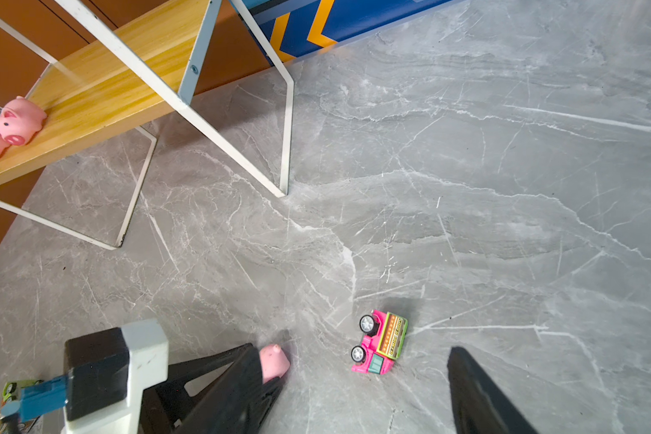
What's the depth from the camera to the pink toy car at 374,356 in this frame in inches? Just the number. 8.8
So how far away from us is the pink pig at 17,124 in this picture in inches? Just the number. 11.2
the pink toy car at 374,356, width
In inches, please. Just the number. 1.2
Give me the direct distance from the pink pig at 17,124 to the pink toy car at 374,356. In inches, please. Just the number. 15.6
